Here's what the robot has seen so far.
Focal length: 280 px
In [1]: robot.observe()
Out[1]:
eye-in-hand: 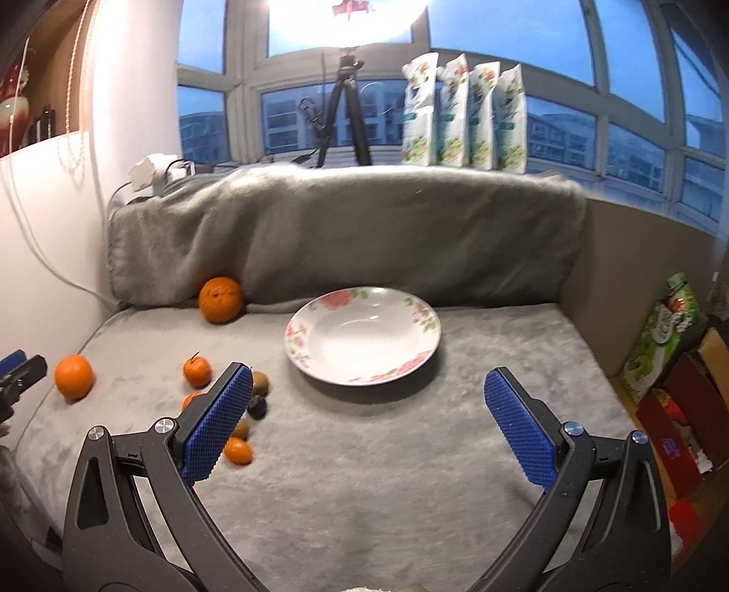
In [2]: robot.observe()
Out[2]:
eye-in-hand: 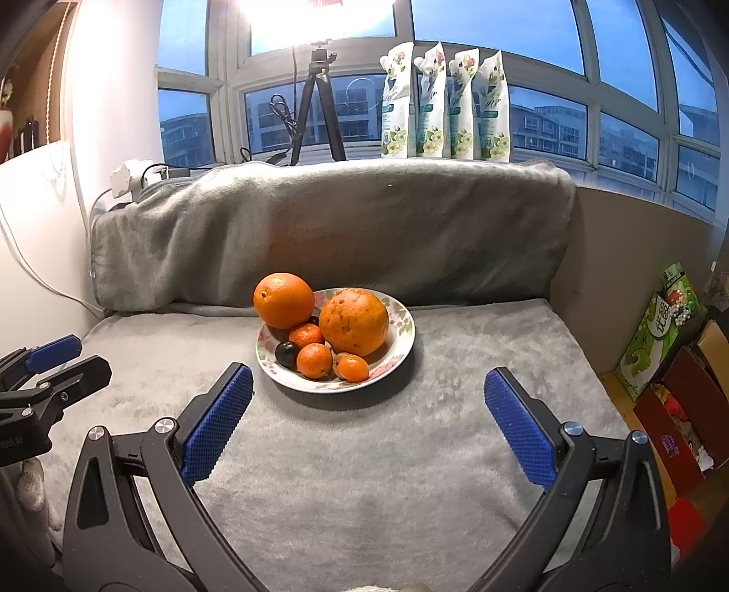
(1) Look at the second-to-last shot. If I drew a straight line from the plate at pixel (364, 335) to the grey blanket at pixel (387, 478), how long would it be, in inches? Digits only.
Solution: 7
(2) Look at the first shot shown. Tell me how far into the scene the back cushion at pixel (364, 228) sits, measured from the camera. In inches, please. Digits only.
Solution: 14
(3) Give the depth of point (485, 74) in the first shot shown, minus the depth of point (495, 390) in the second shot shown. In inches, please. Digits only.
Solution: 11
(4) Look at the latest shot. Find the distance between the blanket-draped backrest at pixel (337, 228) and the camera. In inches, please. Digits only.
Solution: 13
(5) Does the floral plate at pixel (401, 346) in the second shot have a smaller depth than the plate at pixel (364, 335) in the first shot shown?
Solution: Yes
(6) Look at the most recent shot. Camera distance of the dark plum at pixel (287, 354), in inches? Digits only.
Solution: 11
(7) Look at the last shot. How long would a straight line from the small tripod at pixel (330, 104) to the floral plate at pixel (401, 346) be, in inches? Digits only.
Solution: 14
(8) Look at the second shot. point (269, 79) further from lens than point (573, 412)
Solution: Yes
